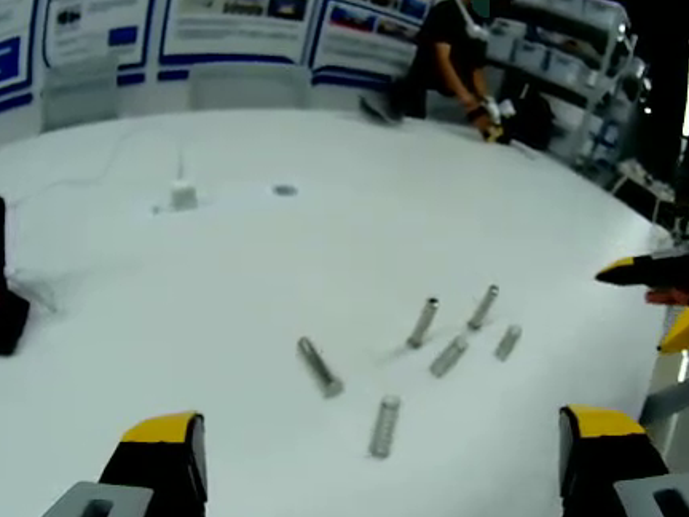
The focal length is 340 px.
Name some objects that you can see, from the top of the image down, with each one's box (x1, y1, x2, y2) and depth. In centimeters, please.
1. white storage bin: [486, 19, 526, 64], 225.5 cm
2. white storage bin: [514, 40, 547, 75], 214.1 cm
3. white storage bin: [542, 49, 589, 93], 196.6 cm
4. gray chair: [188, 62, 311, 110], 84.7 cm
5. metal bolt: [407, 298, 439, 349], 32.4 cm
6. metal bolt: [494, 326, 522, 361], 34.6 cm
7. metal bolt: [429, 335, 467, 378], 32.6 cm
8. metal bolt: [298, 337, 343, 399], 25.6 cm
9. metal bolt: [370, 396, 400, 458], 25.9 cm

